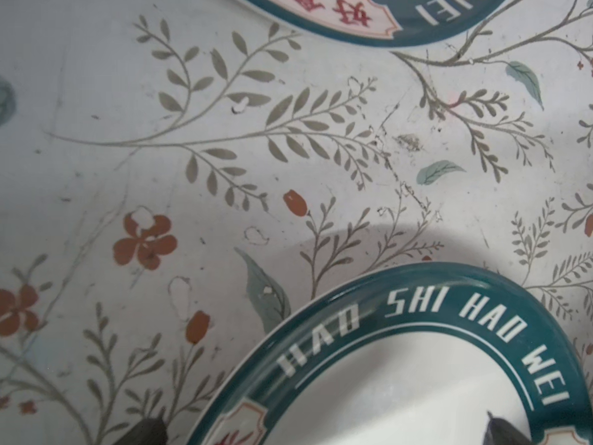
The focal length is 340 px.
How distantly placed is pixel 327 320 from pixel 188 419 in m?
0.05

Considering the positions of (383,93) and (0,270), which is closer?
(0,270)

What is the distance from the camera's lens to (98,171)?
102 mm

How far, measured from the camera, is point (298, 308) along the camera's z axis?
118 mm

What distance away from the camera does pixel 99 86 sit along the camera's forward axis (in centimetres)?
10.3

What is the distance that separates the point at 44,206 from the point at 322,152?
8.3cm

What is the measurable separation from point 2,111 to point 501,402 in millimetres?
193

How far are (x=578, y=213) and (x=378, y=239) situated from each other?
0.12 metres

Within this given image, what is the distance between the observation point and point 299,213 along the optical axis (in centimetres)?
11.9

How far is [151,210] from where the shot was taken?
4.15 inches

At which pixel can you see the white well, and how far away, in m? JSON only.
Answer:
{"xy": [324, 423], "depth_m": 0.112}

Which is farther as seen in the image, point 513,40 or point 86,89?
point 513,40

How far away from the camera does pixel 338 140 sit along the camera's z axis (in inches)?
4.87

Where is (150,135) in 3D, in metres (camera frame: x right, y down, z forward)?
(-0.042, -0.024, 0.106)

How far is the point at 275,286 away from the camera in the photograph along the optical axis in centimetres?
11.5

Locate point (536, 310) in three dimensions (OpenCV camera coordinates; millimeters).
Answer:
(99, 34, 126)

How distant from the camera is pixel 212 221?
0.364ft

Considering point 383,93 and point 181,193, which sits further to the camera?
point 383,93
